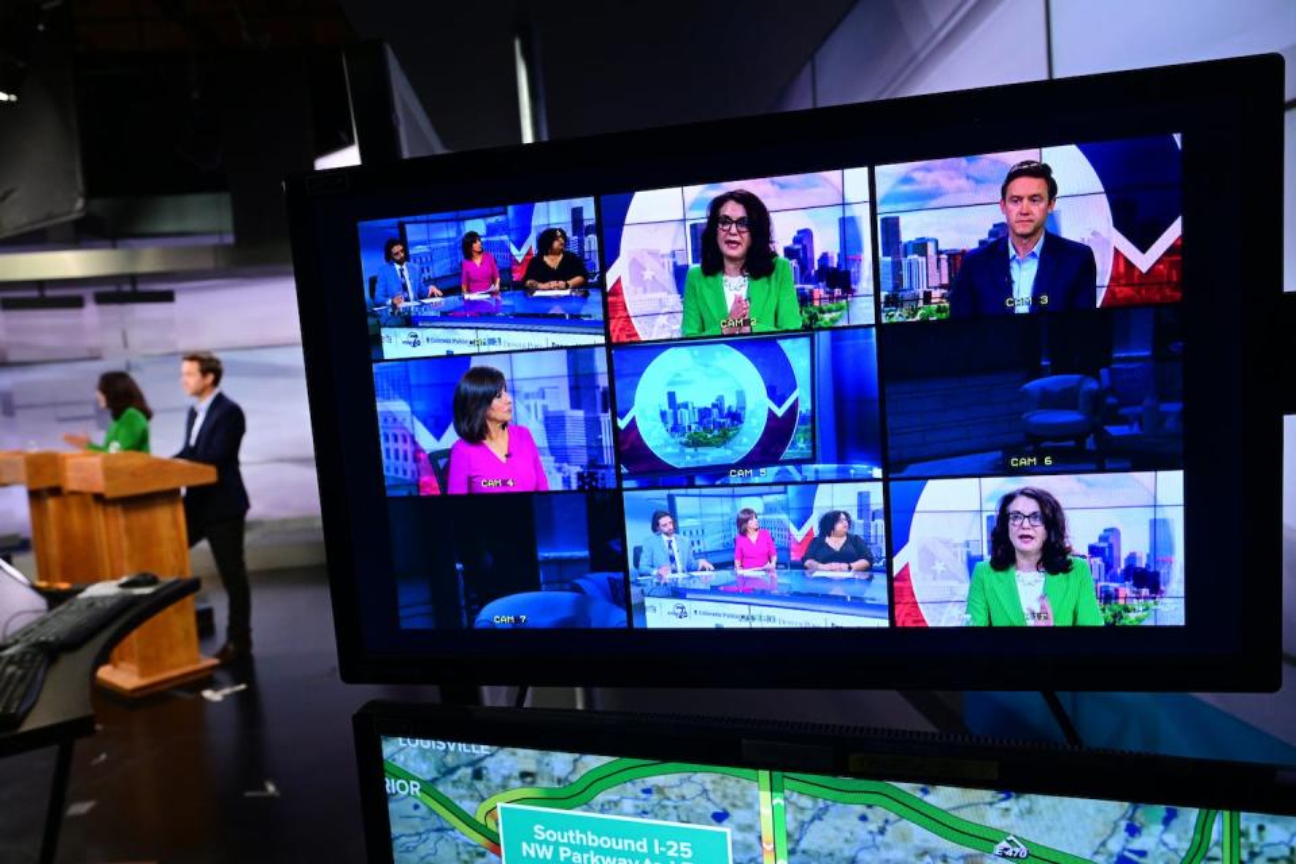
(1) depth from camera for the large studio monitor at (814, 393)
Solution: 23.0 inches
(2) How big is the large studio monitor at (814, 393) along its longest side?
Solution: 20.9 inches
